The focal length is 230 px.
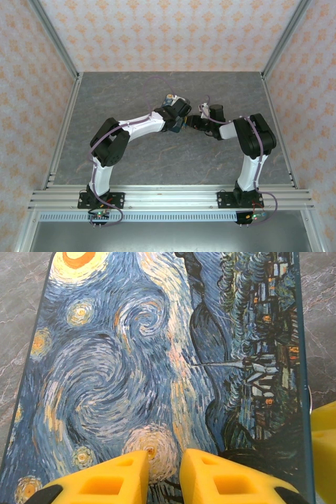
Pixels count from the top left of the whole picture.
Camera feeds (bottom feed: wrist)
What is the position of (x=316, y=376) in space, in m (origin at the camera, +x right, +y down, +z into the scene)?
(0.094, -0.001, 0.148)

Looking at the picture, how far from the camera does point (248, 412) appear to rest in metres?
0.092

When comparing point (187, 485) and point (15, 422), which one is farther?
point (15, 422)

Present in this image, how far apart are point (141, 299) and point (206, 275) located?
0.033 metres

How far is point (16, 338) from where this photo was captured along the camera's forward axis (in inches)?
7.59

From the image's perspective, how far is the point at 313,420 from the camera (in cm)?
9.8

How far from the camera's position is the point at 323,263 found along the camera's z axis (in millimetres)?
160

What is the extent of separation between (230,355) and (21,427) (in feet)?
0.338

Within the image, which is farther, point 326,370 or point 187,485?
point 326,370

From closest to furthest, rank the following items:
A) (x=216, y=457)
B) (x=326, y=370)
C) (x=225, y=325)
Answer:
(x=216, y=457) → (x=225, y=325) → (x=326, y=370)

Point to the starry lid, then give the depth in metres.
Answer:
[125, 351], 0.109 metres

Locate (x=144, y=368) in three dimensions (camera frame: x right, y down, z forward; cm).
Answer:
(-1.0, -0.4, 10.5)

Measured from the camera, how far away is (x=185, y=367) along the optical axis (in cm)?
10.2

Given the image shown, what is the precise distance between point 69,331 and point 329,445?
0.123m

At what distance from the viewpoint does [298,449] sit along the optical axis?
3.40 inches

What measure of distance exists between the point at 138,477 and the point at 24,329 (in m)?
0.181

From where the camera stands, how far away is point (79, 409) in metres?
0.106

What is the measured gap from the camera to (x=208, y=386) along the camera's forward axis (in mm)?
98
